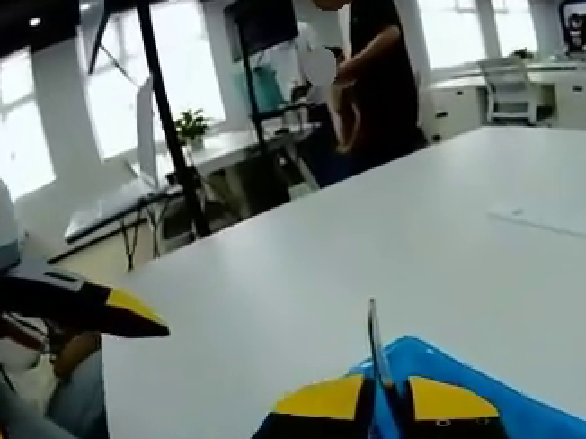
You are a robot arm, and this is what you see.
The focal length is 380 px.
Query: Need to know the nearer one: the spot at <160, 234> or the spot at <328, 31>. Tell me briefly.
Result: The spot at <160, 234> is the nearer one.
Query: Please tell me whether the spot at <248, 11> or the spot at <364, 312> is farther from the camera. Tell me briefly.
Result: Probably the spot at <248, 11>.
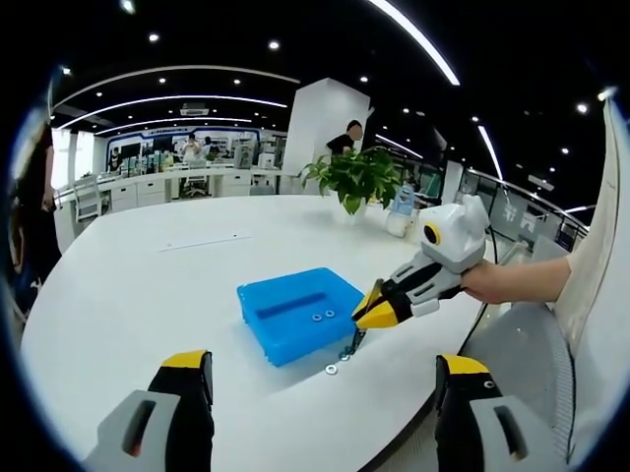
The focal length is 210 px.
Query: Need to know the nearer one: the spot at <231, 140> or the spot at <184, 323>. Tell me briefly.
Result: The spot at <184, 323> is the nearer one.
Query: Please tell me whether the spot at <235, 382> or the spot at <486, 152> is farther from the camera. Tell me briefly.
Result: Probably the spot at <486, 152>.
